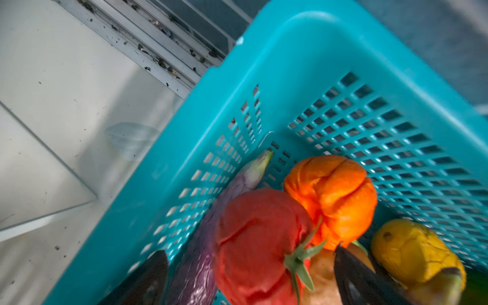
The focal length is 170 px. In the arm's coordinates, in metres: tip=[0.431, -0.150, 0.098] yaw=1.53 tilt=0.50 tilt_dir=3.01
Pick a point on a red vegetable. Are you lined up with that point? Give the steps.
Red vegetable: pixel (265, 227)
Where the gripper would land: (246, 257)
Gap right in the picture ≈ 0.011 m
Gap up in the picture ≈ 0.014 m
Picture right, in the arm's axes = (cos(yaw), sin(yaw)) = (cos(1.53), sin(1.53)) = (0.041, 0.999)
Picture up, in the arm's axes = (-sin(yaw), cos(yaw)) = (-0.999, 0.041)
Move = gap right × picture right + gap up × picture up = 0.011 × (0.041, 0.999) + 0.014 × (-0.999, 0.041) = (-0.014, 0.012) m
Target = tip + move = (0.431, -0.150) + (-0.014, 0.012) = (0.417, -0.138) m
Length of the move = √((-0.014)² + 0.012²) = 0.018 m
Lined up (within 0.02 m)? 0.018 < 0.02, so yes
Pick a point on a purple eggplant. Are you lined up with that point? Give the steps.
Purple eggplant: pixel (192, 289)
Where the gripper would land: (246, 257)
Gap right in the picture ≈ -0.039 m
Gap up in the picture ≈ -0.043 m
Picture right, in the arm's axes = (cos(yaw), sin(yaw)) = (cos(1.53), sin(1.53)) = (0.041, 0.999)
Picture up, in the arm's axes = (-sin(yaw), cos(yaw)) = (-0.999, 0.041)
Move = gap right × picture right + gap up × picture up = -0.039 × (0.041, 0.999) + (-0.043) × (-0.999, 0.041) = (0.041, -0.041) m
Target = tip + move = (0.431, -0.150) + (0.041, -0.041) = (0.472, -0.191) m
Length of the move = √(0.041² + (-0.041)²) = 0.058 m
Lined up (within 0.02 m)? 0.058 ≥ 0.02, so no
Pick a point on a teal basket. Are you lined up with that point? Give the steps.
Teal basket: pixel (321, 86)
Where the gripper would land: (246, 257)
Gap right in the picture ≈ 0.049 m
Gap up in the picture ≈ 0.096 m
Picture right, in the arm's axes = (cos(yaw), sin(yaw)) = (cos(1.53), sin(1.53)) = (0.041, 0.999)
Picture up, in the arm's axes = (-sin(yaw), cos(yaw)) = (-0.999, 0.041)
Move = gap right × picture right + gap up × picture up = 0.049 × (0.041, 0.999) + 0.096 × (-0.999, 0.041) = (-0.094, 0.053) m
Target = tip + move = (0.431, -0.150) + (-0.094, 0.053) = (0.337, -0.097) m
Length of the move = √((-0.094)² + 0.053²) = 0.108 m
Lined up (within 0.02 m)? 0.108 ≥ 0.02, so no
